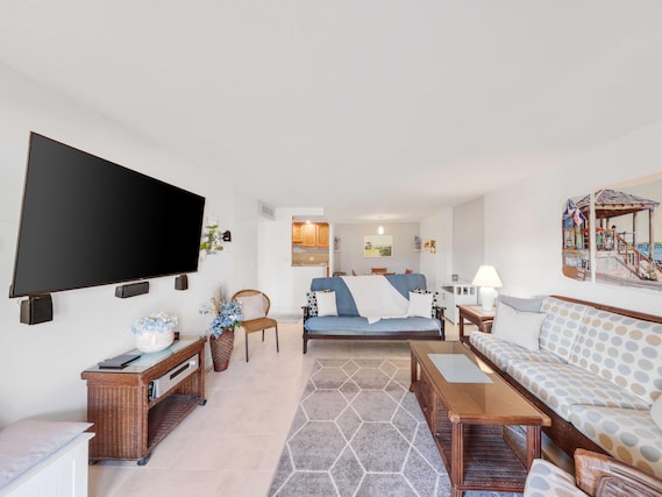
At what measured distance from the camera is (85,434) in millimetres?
1369

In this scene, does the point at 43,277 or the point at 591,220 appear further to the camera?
the point at 591,220

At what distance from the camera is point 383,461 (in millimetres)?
1670

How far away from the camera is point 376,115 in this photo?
1710 millimetres

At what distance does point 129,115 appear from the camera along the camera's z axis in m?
1.81

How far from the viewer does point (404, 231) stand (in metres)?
7.96

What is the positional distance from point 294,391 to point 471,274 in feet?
11.8

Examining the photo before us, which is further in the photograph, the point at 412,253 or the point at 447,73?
the point at 412,253

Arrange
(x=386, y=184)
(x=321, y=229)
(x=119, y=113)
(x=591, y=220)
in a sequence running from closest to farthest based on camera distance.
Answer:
1. (x=119, y=113)
2. (x=591, y=220)
3. (x=386, y=184)
4. (x=321, y=229)

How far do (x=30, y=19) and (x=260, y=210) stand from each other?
341cm

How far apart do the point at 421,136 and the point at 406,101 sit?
0.53 m

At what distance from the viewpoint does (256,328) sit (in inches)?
129

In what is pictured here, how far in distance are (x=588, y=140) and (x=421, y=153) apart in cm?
135

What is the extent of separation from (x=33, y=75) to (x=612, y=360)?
13.0 ft

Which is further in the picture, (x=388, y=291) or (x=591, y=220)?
(x=388, y=291)

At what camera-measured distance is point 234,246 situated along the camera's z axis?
3557 millimetres

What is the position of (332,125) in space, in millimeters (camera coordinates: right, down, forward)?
(20, -886, 1853)

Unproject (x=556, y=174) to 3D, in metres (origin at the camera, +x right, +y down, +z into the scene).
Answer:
(2.46, -0.80, 2.65)

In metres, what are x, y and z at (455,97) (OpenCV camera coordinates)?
(0.74, -0.89, 1.48)

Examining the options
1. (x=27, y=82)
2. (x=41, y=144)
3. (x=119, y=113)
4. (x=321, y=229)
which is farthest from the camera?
(x=321, y=229)

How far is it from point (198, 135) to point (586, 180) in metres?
3.49

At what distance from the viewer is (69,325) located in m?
1.65

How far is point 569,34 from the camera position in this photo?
3.38 ft
